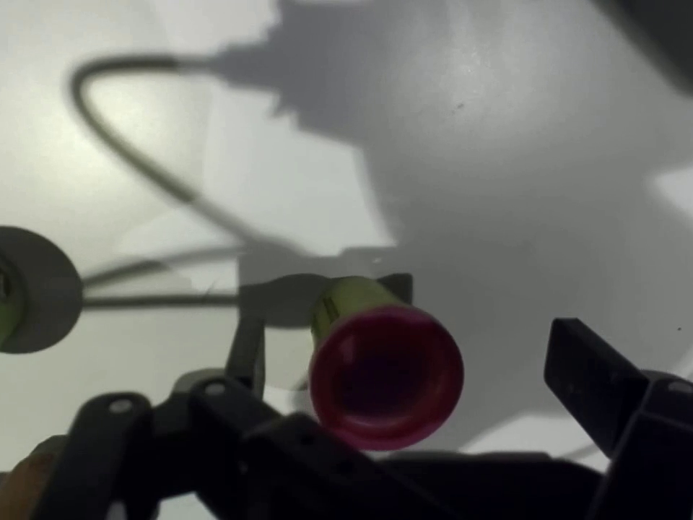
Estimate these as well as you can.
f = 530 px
Prompt: Distance of the pink-lidded cup at pixel 385,375 from camera < 30 centimeters?
Options: No | Yes
Response: Yes

Prompt: Give me the range from the camera to point 225,35.
Options: 18.6 centimeters | 27.8 centimeters
Response: 18.6 centimeters

Prompt: point 445,323 further than 40 centimeters from cam
Options: No | Yes
Response: No

Prompt: Is point 181,37 more distant from the camera than 8 centimeters?
Options: No | Yes
Response: Yes

Prompt: i need the depth for point 554,375
Options: 29.7 centimeters | 4.7 centimeters | 16.1 centimeters | 8.7 centimeters
Response: 16.1 centimeters

Prompt: Give me the range from the camera to point 500,167.
Options: 5.8 centimeters | 42.3 centimeters | 11.3 centimeters | 21.8 centimeters
Response: 21.8 centimeters

Prompt: Camera distance of point 175,217?
Options: 20.0 centimeters | 43.1 centimeters
Response: 20.0 centimeters

Prompt: distance camera point 299,352
Options: 22.6 centimeters | 7.8 centimeters | 13.3 centimeters | 4.6 centimeters
Response: 22.6 centimeters

